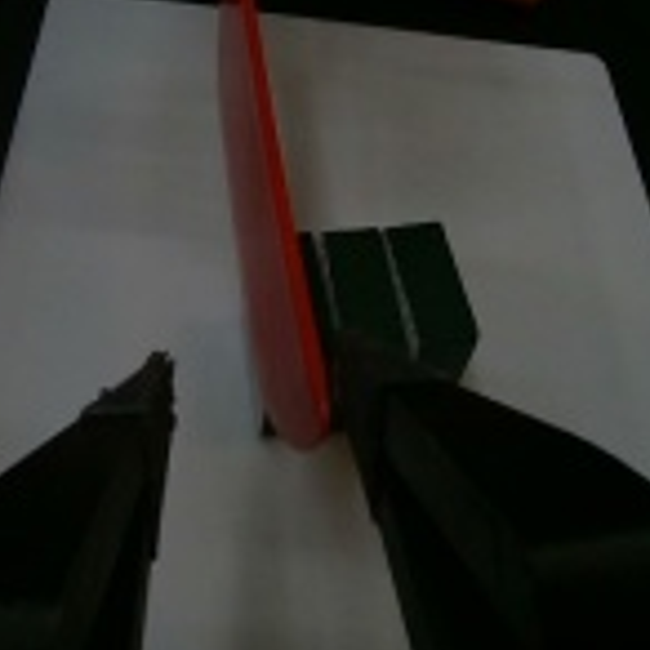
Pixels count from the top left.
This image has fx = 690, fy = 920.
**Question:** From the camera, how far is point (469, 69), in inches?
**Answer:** Close to 12.3 inches.

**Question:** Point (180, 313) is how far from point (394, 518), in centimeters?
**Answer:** 13.0 centimeters

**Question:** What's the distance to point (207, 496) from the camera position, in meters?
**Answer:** About 0.210 meters from the camera.

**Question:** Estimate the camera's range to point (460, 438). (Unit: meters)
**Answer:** Depth: 0.099 meters.

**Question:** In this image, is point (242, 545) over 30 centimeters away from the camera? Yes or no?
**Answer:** No

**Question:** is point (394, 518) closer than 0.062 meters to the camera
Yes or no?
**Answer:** No

